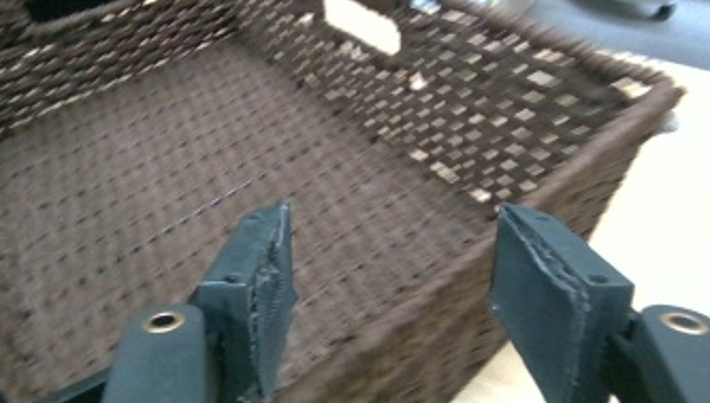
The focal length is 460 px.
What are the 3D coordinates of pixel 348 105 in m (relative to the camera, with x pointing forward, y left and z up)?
(0.351, 0.005, 0.072)

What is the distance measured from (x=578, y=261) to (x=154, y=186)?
291 millimetres

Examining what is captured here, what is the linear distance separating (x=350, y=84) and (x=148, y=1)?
18.9 cm

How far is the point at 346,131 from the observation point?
13.49 inches

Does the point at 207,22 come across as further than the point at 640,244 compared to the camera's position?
Yes

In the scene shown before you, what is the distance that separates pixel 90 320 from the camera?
24.3cm

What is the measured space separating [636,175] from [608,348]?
0.289 meters

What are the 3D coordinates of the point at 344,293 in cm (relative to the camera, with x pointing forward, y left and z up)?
(24.9, 0.6, -4.9)

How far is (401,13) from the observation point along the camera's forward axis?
28.1 cm

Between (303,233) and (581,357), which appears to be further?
(303,233)

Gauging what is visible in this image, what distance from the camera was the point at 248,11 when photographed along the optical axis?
411 mm

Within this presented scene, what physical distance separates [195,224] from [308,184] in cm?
7.5

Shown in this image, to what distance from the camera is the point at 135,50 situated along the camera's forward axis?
391 mm

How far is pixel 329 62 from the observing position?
350 millimetres

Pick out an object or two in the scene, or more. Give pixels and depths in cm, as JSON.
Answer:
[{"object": "basket", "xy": [499, 90], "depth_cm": 25.1}]

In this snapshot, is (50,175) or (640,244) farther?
(50,175)

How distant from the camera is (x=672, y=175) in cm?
31.0

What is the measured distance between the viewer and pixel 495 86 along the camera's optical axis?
0.252 meters
